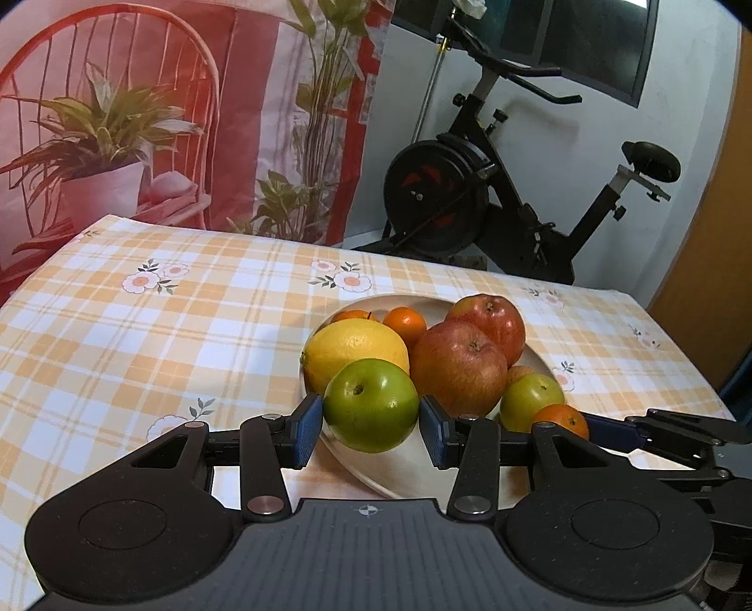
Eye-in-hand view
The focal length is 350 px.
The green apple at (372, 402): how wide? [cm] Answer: 4.0 centimeters or so.
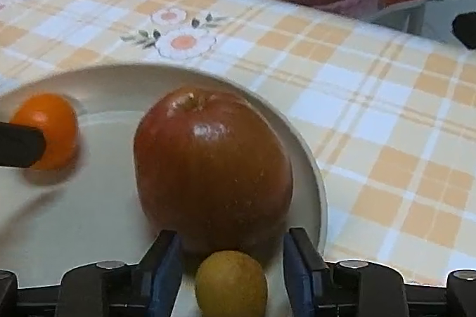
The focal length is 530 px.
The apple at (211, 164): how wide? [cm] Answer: 6.0 centimeters or so.
